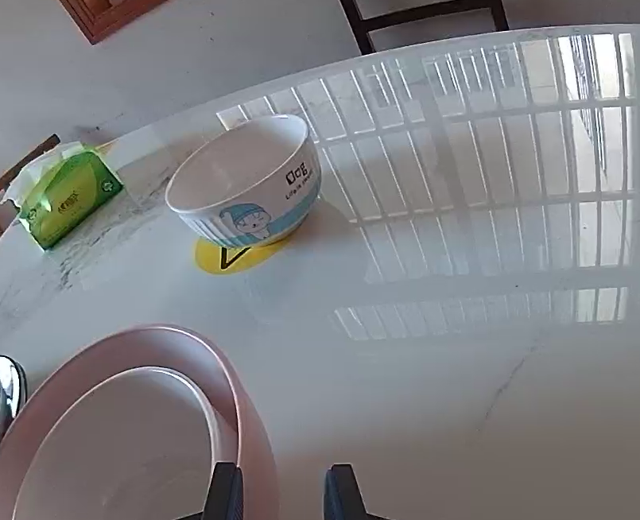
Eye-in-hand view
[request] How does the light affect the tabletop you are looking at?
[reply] Light from a barred window reflects brightly off the glossy surface on the right.
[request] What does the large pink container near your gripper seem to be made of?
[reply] Probably plastic
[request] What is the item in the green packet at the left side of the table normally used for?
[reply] Wiping hands, faces or spills
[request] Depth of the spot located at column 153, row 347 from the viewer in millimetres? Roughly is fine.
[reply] 188 millimeters
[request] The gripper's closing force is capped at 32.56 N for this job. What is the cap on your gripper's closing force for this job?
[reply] 32.56 N
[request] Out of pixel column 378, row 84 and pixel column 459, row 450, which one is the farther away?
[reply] Pixel column 378, row 84
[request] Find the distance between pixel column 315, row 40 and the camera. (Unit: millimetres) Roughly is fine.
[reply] 1085 millimeters
